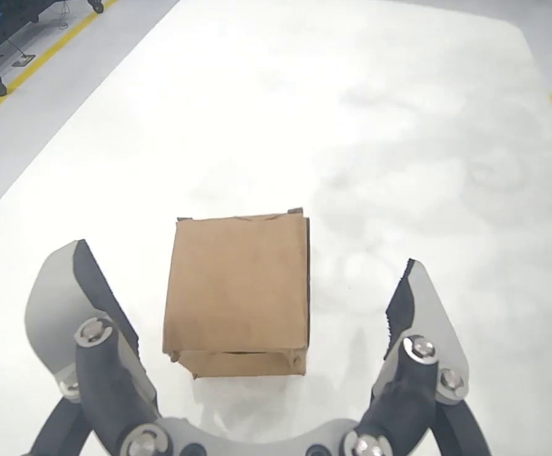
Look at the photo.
Would you say point (332, 422) is behind the small brown cardboard carton at (238, 301), depth-wise, from the camera's view? True or false? false
Estimate the camera's range to point (548, 440). Answer in a sentence. The scene depth at point (548, 440) is 17.9 cm.
Checking: how far is point (513, 401) from my camera right now? Answer in a sentence. From where the picture was taken, point (513, 401) is about 19.4 cm away.
Can you tell how far point (421, 115) is from the camera? Answer in a sentence. The scene depth at point (421, 115) is 36.6 cm.
How much more remote from the camera is point (320, 184) than point (303, 388)? Answer in a sentence. The difference in camera distance, point (320, 184) minus point (303, 388), is 10.6 cm.
Straight-line distance, the small brown cardboard carton at (238, 301) to point (332, 422)? Answer in a sentence. Between the small brown cardboard carton at (238, 301) and point (332, 422), the distance is 8.4 cm.
